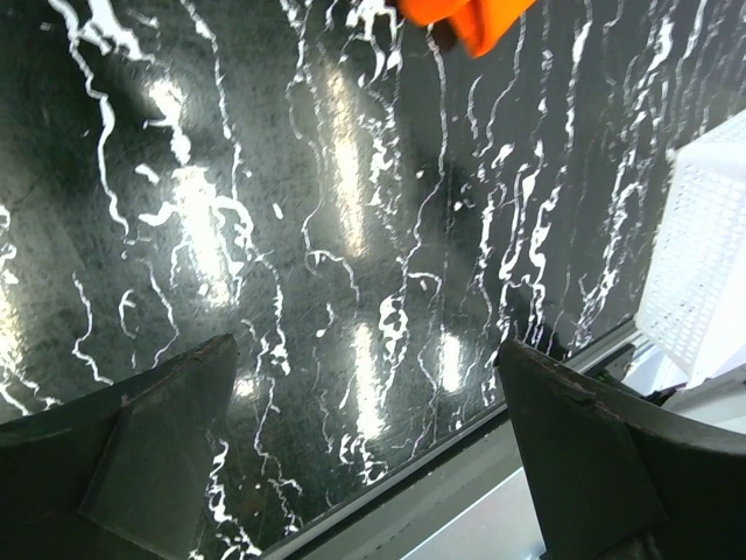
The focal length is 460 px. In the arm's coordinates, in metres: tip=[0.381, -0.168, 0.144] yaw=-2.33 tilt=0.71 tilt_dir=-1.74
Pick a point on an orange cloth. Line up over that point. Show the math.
Orange cloth: pixel (480, 22)
Going straight down, the gripper lands at: (229, 225)
Error right in the image ≈ 0.129 m
Error up in the image ≈ 0.096 m
Image right, in the arm's axes = (cos(yaw), sin(yaw)) = (cos(-2.33), sin(-2.33)) = (-0.688, -0.725)
Image up, in the arm's axes = (-sin(yaw), cos(yaw)) = (0.725, -0.688)
Move = error right · image right + error up · image up = 0.129 · (-0.688, -0.725) + 0.096 · (0.725, -0.688) = (-0.019, -0.160) m
New position = tip + move = (0.381, -0.168) + (-0.019, -0.160) = (0.362, -0.328) m
Length of the move = √((-0.019)² + (-0.160)²) = 0.161 m
Lined up before moving (within 0.02 m)? 0.161 ≥ 0.02, so no
